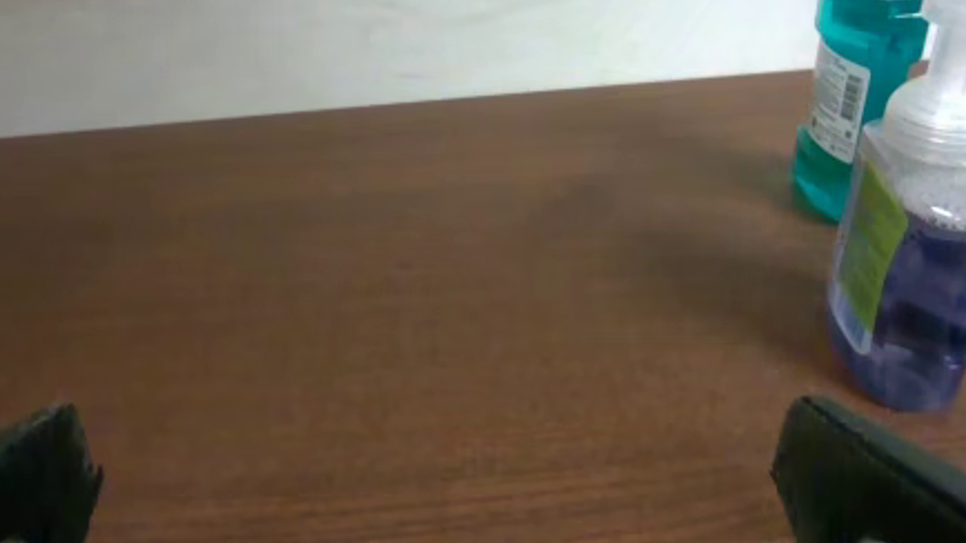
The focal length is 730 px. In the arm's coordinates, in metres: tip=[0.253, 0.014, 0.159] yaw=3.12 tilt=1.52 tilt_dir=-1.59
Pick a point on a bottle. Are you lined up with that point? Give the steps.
Bottle: pixel (938, 205)
Going straight down, the gripper lands: below the image
Offset right in the image ≈ 0.176 m
Offset up in the image ≈ 0.159 m
Image right, in the arm's axes = (cos(yaw), sin(yaw)) = (cos(3.12), sin(3.12)) = (-1.000, 0.022)
Image up, in the arm's axes = (-sin(yaw), cos(yaw)) = (-0.022, -1.000)
Move = offset right × image right + offset up × image up = 0.176 × (-1.000, 0.022) + 0.159 × (-0.022, -1.000) = (-0.179, -0.155) m
Goal = tip + move = (0.253, 0.014) + (-0.179, -0.155) = (0.074, -0.141) m
Length of the move = √((-0.179)² + (-0.155)²) = 0.237 m
Lined up (within 0.02 m)? 0.237 ≥ 0.02, so no
